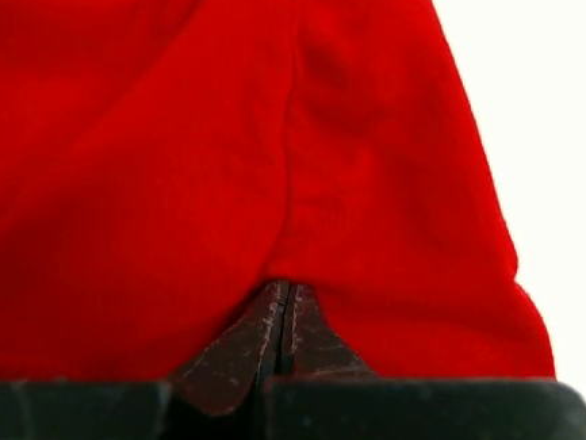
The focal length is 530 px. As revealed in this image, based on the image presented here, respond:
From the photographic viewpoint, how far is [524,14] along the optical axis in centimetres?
21.6

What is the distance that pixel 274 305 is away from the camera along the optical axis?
0.122 m

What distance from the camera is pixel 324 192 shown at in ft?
0.509

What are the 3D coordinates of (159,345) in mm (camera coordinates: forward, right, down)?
(129, -32, 31)

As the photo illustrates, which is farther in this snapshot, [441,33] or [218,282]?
[441,33]

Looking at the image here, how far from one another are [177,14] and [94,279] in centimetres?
7.1

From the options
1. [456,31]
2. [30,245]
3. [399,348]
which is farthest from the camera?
[456,31]

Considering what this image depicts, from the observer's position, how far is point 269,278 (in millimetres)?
146

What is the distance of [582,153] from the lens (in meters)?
0.229

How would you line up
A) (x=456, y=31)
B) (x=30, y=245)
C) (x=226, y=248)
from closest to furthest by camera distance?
(x=30, y=245) < (x=226, y=248) < (x=456, y=31)

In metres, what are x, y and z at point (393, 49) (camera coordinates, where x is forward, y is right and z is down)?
(0.159, 0.030, -0.051)

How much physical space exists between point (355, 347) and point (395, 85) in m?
0.078

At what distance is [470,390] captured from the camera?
0.033m

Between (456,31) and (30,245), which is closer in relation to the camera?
(30,245)

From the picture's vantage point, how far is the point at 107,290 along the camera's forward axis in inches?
4.88

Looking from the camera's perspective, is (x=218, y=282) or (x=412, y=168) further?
(x=412, y=168)

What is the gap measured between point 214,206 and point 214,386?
0.226ft

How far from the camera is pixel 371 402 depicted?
3.3cm

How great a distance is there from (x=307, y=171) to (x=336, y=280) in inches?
1.29

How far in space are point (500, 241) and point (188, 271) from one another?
0.095 m

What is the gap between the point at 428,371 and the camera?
0.161 meters

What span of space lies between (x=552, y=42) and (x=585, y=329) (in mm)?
124

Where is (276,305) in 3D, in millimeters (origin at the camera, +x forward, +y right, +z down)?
(122, -4, 20)
